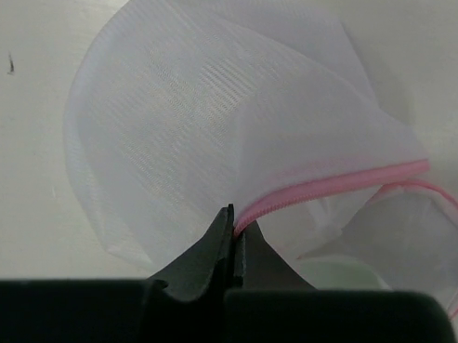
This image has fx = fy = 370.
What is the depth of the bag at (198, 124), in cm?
25.9
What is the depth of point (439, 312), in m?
0.032
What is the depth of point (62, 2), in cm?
21.9
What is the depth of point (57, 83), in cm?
23.7
